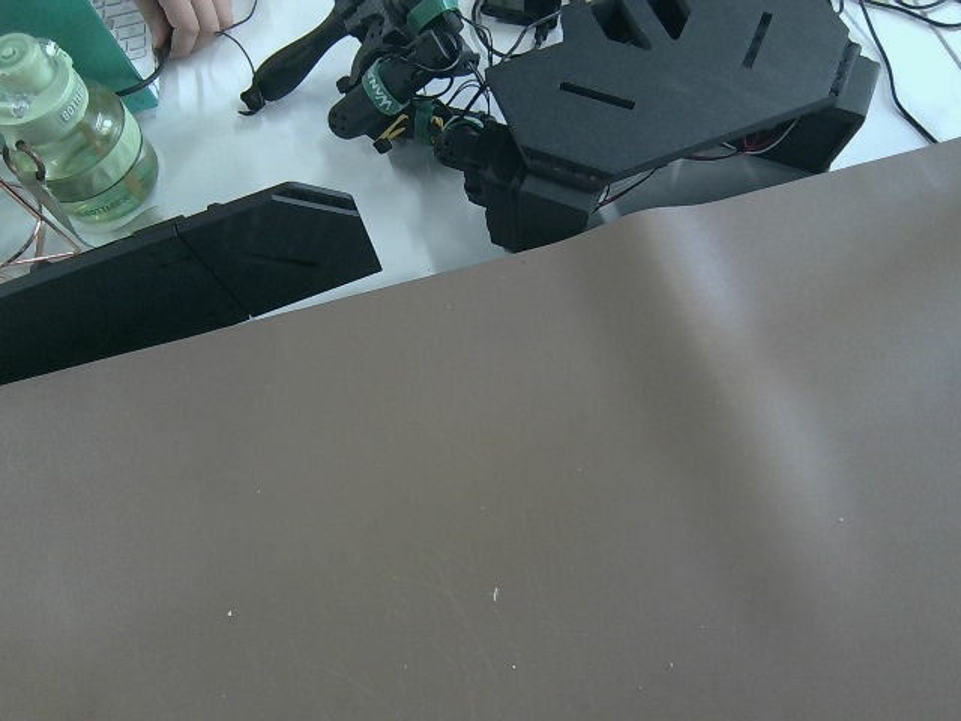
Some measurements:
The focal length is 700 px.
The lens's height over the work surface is 395 mm.
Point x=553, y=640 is 0 mm above the work surface.
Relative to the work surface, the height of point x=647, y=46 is 17 mm.
